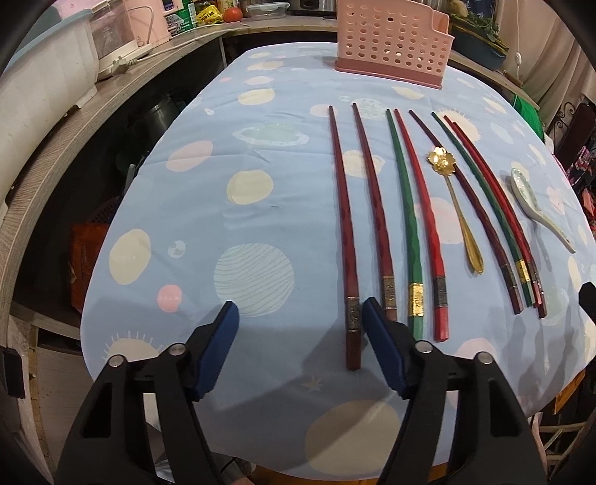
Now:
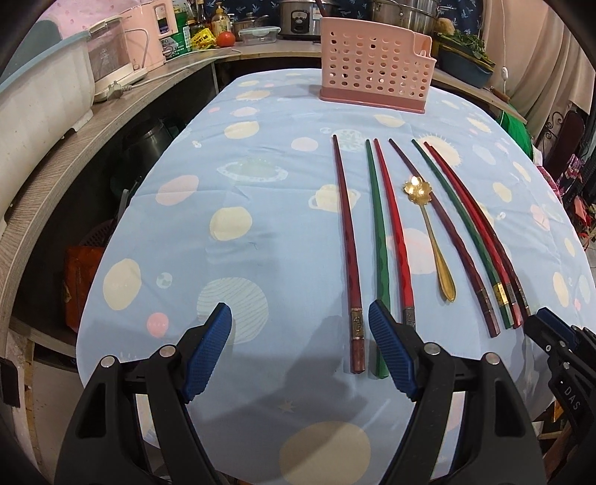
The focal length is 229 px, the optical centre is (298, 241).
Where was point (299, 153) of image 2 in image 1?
[319, 118]
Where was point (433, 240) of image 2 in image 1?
[458, 211]
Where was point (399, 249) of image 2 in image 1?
[427, 217]
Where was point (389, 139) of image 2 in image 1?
[409, 110]
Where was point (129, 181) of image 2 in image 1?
[135, 157]
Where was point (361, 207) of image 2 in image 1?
[386, 174]
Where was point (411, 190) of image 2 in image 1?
[435, 160]
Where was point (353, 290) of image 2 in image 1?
[384, 256]
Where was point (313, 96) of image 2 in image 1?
[329, 67]
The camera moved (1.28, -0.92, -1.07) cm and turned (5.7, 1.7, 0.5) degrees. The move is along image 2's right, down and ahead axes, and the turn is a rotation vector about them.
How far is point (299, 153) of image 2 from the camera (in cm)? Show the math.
Same point in image 1: (319, 118)
Lens distortion: too large to triangulate
Depth ≈ 22.8 cm
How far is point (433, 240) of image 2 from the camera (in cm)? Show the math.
Same point in image 1: (458, 211)
Lens distortion: too large to triangulate
Depth ≈ 16.5 cm
